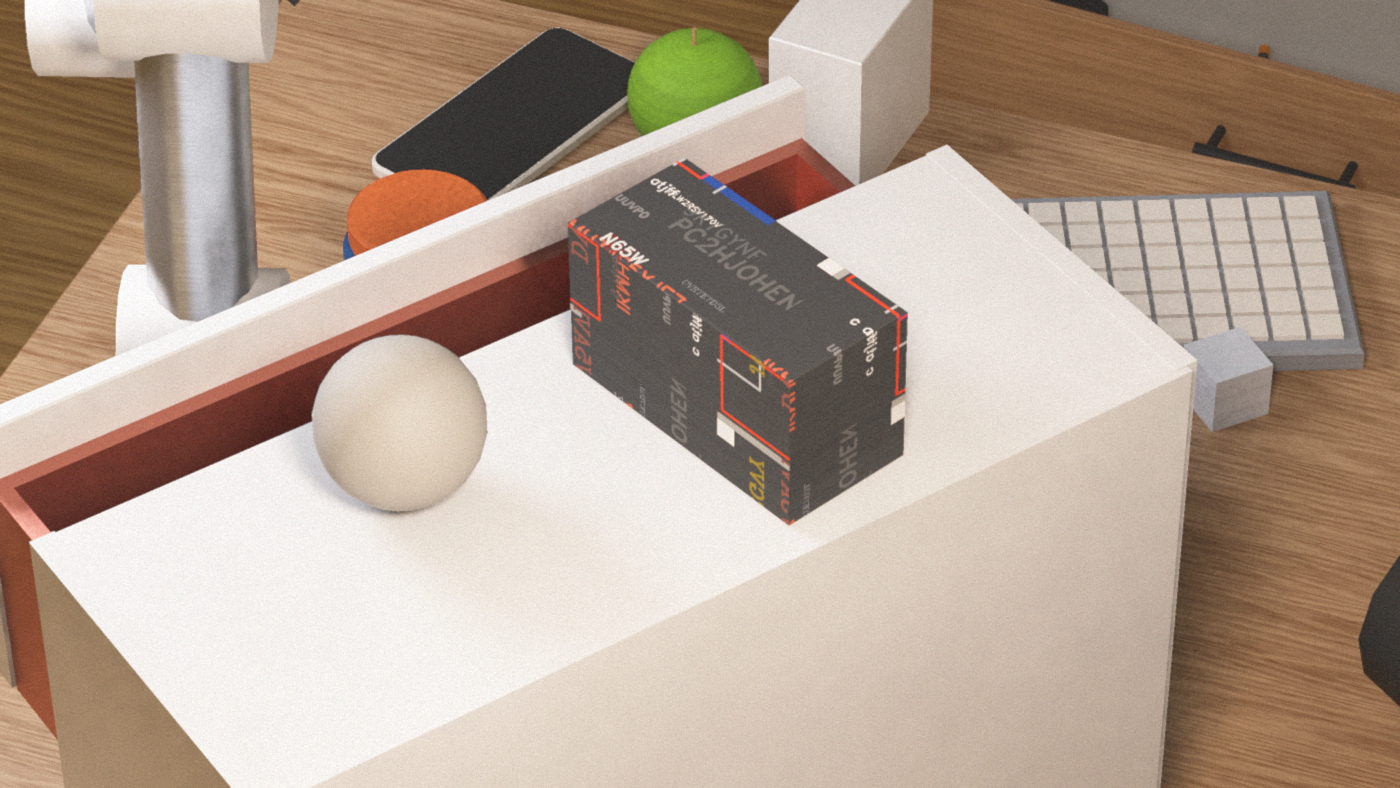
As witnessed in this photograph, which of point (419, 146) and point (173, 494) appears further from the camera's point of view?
point (419, 146)

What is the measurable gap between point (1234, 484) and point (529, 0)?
1498 millimetres

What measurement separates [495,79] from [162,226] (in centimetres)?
49.9

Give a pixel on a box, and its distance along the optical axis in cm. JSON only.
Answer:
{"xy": [738, 339], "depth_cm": 169.5}

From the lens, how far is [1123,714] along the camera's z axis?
1.903 meters

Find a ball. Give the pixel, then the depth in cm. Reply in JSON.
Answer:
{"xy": [399, 423], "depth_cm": 168.9}

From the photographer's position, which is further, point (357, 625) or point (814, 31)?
point (814, 31)

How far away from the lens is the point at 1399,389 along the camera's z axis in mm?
2268

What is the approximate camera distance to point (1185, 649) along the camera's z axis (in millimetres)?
2130

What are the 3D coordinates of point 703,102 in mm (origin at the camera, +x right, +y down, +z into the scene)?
(2, -152, 2366)

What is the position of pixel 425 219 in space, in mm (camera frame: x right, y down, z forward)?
(-130, -83, 2155)

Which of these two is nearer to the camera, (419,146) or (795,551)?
(795,551)

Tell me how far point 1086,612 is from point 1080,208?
1.775ft

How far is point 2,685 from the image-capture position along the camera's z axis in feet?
6.948

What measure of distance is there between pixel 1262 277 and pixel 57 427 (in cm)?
74.1

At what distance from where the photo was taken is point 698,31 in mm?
2390

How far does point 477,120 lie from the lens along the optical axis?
2425mm

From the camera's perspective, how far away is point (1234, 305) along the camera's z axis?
229.2 cm

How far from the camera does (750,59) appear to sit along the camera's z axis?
7.845 feet
